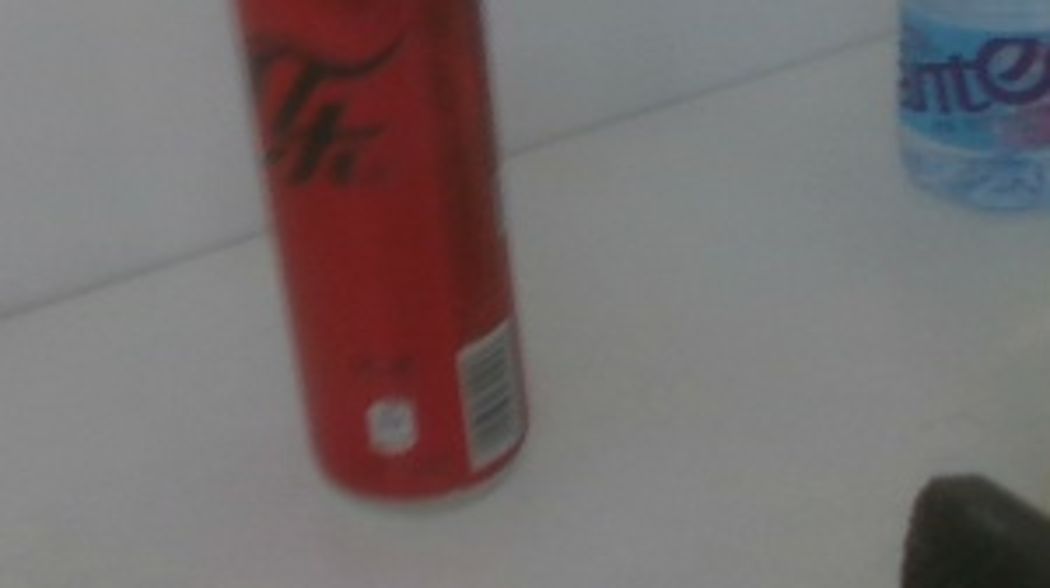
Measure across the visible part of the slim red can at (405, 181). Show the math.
Real size ≈ 5.0 cm
Edges: (268, 197), (495, 172)
Size in pixels = √((495 − 268)² + (197 − 172)²) = 228 px
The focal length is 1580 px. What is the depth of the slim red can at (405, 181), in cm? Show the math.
Depth = focal length × real size / size in pixels = 1580 × 5.0 / 228 = 34.6 cm
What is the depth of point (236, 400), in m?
0.454
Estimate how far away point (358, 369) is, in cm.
36.8
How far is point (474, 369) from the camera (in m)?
0.370
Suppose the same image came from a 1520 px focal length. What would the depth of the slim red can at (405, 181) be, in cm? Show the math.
Depth = focal length × real size / size in pixels = 1520 × 5.0 / 228 = 33.3 cm
